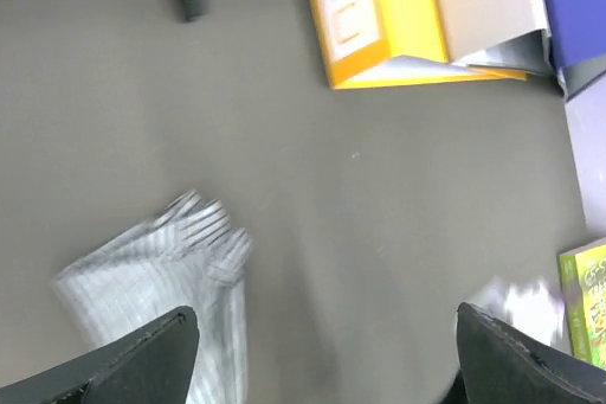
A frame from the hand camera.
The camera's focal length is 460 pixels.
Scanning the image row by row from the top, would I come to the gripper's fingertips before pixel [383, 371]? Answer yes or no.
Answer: Yes.
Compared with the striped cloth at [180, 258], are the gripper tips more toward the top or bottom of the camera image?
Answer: Bottom.
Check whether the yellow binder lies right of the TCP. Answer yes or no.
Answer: Yes.
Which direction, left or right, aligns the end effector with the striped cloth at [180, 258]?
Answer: left
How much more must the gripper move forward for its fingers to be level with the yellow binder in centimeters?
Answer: 27.9
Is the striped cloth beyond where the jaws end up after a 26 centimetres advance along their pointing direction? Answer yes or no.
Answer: No.
